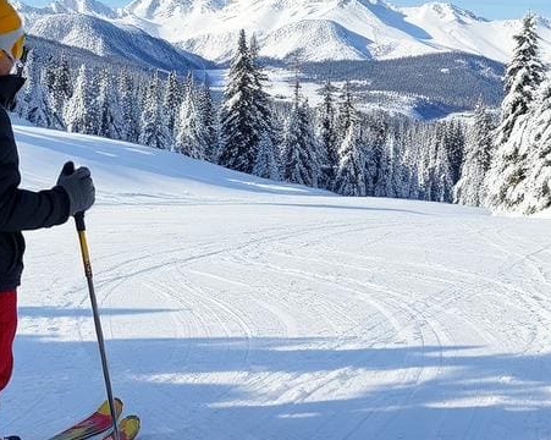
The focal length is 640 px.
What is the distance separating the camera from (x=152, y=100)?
68.4 metres

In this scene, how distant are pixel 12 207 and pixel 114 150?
2551cm

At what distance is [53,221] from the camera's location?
8.88 ft

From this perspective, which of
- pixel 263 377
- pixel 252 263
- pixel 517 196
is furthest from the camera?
pixel 517 196

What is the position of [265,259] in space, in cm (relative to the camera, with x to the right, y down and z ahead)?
(-14, 52, 873)

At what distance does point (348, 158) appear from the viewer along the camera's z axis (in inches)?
2171

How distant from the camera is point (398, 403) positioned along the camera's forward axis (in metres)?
4.05

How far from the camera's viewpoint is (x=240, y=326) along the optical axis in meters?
5.57

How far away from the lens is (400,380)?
4416 millimetres

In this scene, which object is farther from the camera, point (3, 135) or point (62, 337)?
point (62, 337)

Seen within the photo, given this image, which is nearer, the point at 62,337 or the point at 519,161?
the point at 62,337

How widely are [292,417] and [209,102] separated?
177ft

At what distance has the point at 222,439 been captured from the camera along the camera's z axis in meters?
3.56

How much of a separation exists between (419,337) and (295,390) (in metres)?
1.52

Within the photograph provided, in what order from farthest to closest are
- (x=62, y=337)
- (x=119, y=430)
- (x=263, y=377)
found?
(x=62, y=337) → (x=263, y=377) → (x=119, y=430)

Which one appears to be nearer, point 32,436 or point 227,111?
point 32,436

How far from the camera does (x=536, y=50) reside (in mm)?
32050

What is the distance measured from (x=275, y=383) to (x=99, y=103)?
6473 cm

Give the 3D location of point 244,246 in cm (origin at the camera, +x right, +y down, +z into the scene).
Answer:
(-47, 38, 983)

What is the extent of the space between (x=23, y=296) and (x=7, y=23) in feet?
13.5

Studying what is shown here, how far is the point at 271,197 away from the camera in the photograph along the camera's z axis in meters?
23.7

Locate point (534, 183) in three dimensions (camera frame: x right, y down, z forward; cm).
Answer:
(1060, -153, 2635)

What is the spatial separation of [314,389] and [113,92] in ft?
232
